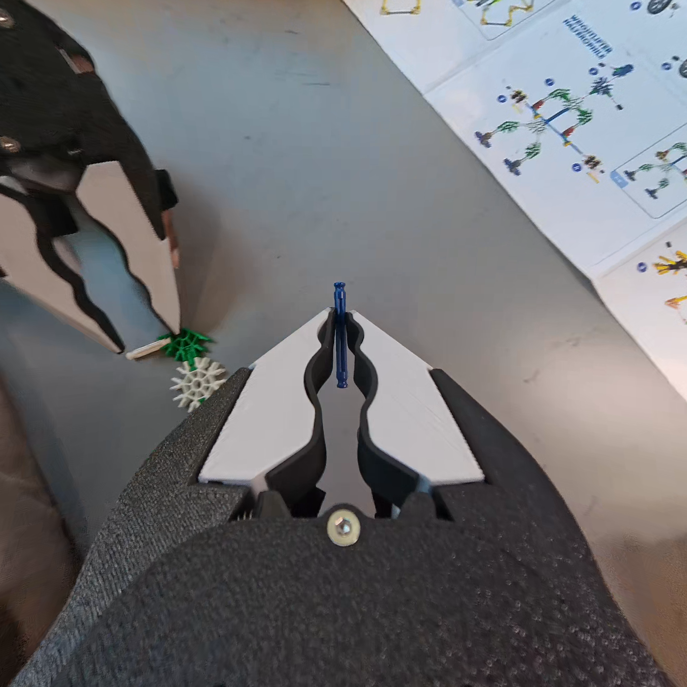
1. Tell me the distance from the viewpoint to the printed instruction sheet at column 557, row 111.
21.7cm
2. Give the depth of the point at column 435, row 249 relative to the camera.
20.8cm
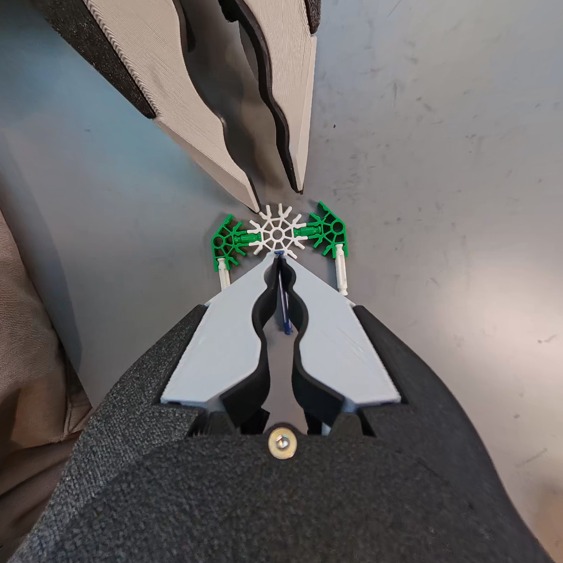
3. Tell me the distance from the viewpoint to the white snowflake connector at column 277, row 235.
16.2cm
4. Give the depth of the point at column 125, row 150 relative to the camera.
16.0cm
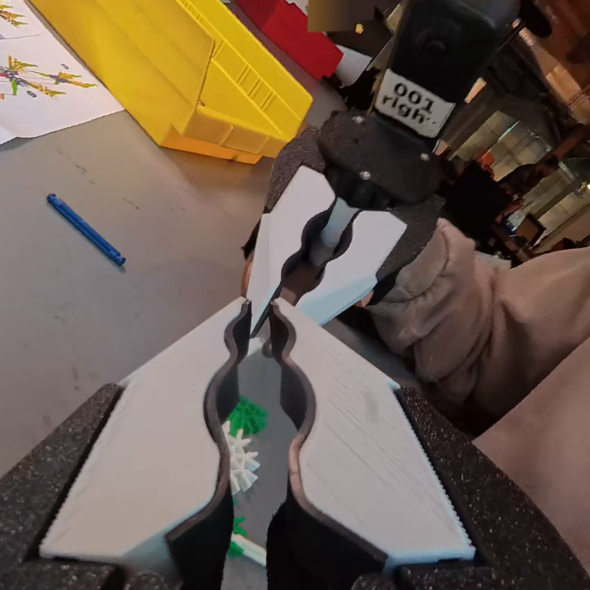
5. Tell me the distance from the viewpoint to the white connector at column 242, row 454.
21.1cm
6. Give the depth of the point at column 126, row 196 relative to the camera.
31.7cm
